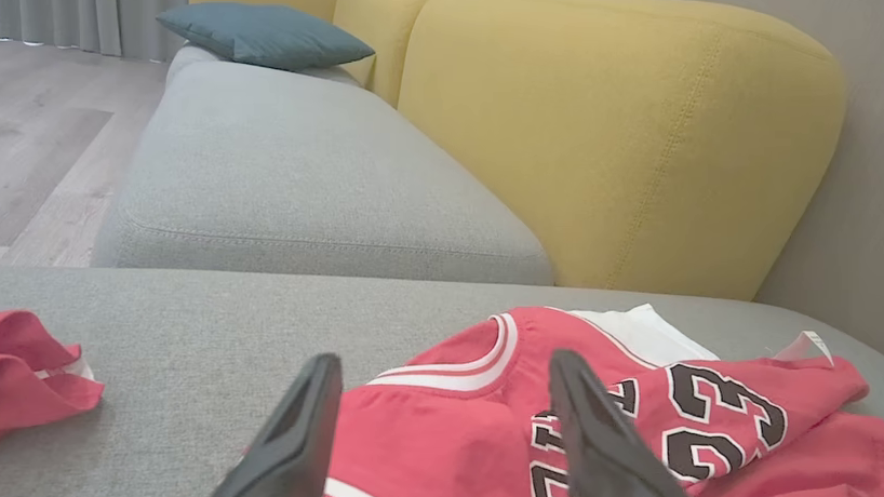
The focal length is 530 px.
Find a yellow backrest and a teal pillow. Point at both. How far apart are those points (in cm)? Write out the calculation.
Yellow backrest: pixel (637, 111), depth ≈ 65.4 cm
Teal pillow: pixel (266, 36), depth ≈ 145.7 cm
Gap in the image plane ≈ 91.1 cm
Depth gap = 145.7 − 65.4 = 80.3 cm
Total distance = √(gap in the image plane² + depth gap²) = √(91.1² + 80.3²) = 121.4 cm
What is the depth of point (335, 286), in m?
0.436
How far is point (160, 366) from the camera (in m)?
0.287
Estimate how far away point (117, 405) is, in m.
0.256
